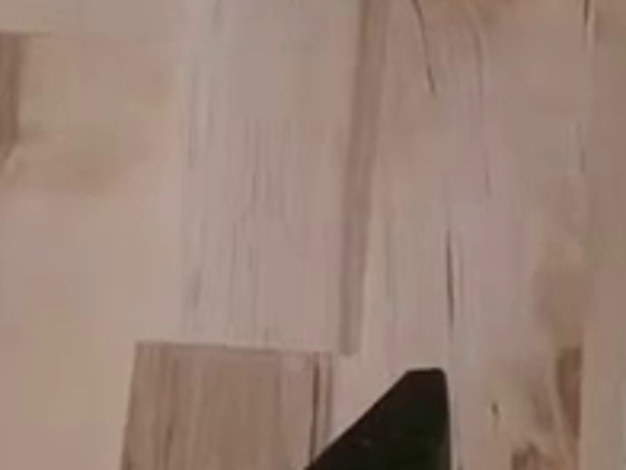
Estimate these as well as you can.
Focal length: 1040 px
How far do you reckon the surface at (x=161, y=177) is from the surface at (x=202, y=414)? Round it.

5 centimetres

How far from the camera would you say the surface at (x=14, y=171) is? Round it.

22 centimetres

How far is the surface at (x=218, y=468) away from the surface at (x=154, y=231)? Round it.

5 centimetres

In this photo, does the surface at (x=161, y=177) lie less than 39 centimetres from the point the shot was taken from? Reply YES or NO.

YES

